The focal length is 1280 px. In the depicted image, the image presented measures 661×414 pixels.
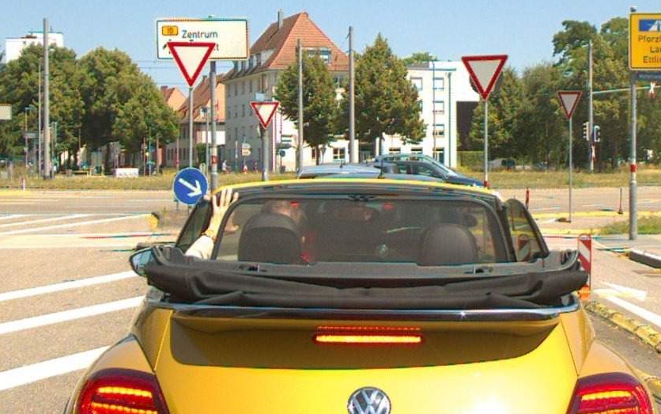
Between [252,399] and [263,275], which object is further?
[263,275]

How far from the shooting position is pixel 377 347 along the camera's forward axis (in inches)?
135

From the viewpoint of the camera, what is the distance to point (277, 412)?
3316 mm

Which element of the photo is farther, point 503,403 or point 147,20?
point 147,20

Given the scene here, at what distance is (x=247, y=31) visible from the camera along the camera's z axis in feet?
83.8

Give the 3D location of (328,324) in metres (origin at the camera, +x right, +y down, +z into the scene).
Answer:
(0.00, 0.29, 3.34)

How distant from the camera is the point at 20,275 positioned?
59.9ft

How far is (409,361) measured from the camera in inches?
134

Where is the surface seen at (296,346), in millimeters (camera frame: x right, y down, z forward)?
(-93, 358, 3476)

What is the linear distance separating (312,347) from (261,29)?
22.4m

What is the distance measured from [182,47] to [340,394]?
18.3 meters

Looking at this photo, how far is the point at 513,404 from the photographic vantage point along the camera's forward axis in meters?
3.32

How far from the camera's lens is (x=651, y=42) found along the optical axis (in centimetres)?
2547

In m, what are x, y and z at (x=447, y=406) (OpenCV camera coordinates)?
(0.30, 0.48, 3.26)

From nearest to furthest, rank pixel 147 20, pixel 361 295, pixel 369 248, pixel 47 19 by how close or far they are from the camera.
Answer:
pixel 361 295, pixel 369 248, pixel 147 20, pixel 47 19

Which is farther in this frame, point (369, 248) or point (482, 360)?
point (369, 248)

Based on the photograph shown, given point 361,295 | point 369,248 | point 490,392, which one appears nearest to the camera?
point 490,392

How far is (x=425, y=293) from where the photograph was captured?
3.64 m

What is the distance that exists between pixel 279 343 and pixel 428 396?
441mm

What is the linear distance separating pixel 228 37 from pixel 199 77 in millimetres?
4354

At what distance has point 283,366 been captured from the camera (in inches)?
133

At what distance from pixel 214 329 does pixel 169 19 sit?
22500 millimetres

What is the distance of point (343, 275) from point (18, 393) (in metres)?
5.33
